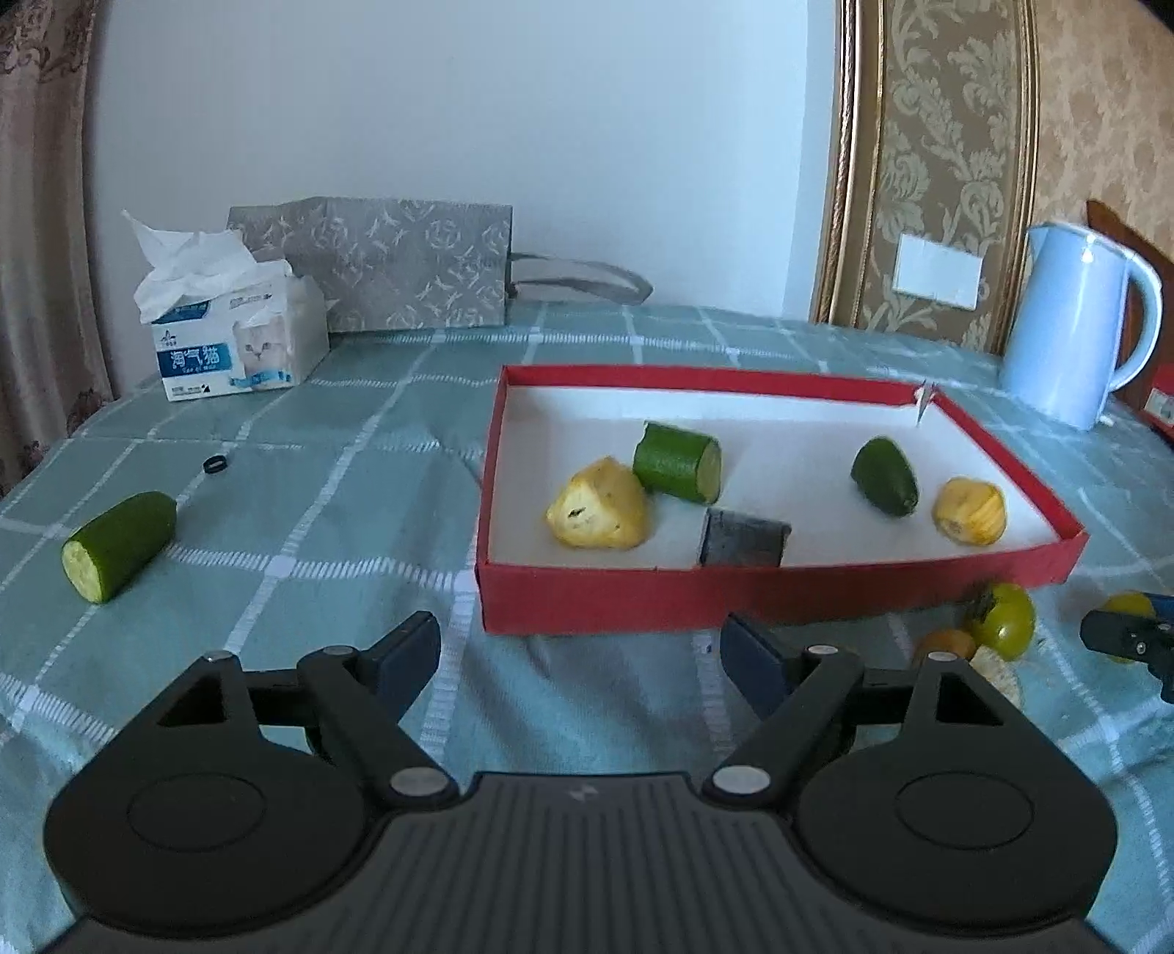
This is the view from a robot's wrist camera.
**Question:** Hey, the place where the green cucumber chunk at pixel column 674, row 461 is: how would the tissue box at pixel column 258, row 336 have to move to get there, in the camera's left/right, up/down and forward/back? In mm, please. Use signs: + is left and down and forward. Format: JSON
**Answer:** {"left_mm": -282, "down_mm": 101, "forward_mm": -97}

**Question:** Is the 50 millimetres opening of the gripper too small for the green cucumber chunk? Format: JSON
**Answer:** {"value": false}

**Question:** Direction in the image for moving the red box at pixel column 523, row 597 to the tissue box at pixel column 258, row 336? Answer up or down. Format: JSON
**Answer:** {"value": "up"}

